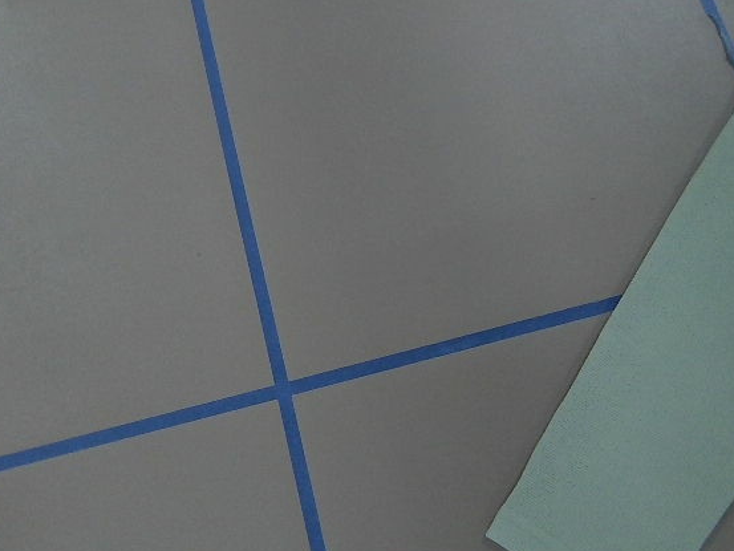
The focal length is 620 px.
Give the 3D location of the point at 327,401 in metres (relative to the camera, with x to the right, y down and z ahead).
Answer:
(-0.028, 0.090, 0.442)

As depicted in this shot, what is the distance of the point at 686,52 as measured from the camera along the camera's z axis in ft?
1.592

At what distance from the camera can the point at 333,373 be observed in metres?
0.445

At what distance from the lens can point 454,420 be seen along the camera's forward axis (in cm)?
43.6

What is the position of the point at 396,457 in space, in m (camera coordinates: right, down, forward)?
(0.020, 0.127, 0.433)

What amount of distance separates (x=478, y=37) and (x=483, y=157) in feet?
0.335

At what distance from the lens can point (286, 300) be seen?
0.457 m

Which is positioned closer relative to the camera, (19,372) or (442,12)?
(19,372)

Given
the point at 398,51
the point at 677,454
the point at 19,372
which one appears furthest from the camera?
the point at 398,51

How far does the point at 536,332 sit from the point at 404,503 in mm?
152

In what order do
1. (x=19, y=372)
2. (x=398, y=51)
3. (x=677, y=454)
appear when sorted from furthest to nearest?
(x=398, y=51) > (x=19, y=372) > (x=677, y=454)

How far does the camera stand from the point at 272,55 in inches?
19.53

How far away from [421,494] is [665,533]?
0.540 ft

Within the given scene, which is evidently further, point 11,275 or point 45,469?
point 11,275

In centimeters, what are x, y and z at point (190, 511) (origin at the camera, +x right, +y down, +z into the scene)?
(-12.2, 16.4, 43.0)

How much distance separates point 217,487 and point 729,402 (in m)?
0.362

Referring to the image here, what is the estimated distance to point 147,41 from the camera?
50.2 cm

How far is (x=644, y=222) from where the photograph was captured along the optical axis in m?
0.460

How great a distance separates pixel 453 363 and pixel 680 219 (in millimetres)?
201

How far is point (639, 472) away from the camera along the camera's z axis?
424 millimetres

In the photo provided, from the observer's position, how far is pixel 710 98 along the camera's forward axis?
47.7 cm

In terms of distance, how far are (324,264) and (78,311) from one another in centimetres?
18.6
